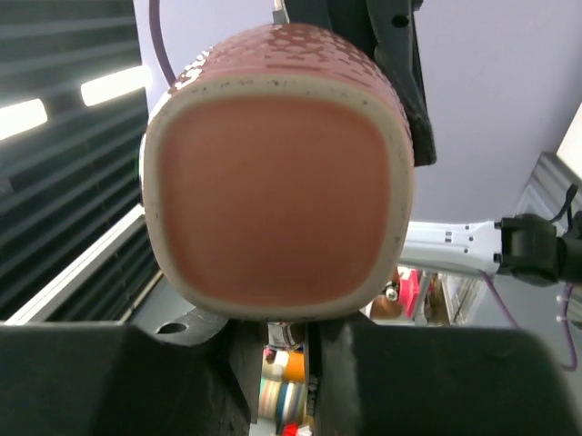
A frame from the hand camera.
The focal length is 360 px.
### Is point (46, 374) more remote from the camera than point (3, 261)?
No

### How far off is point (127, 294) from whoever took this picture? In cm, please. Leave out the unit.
323.3

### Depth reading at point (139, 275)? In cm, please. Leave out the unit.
334.9

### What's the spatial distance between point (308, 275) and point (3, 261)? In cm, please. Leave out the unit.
278.4

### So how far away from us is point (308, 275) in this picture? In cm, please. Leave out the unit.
7.6

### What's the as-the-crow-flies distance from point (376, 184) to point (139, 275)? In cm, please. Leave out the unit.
365.4

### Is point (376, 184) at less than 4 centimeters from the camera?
No

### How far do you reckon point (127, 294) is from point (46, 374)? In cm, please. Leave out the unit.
361.8

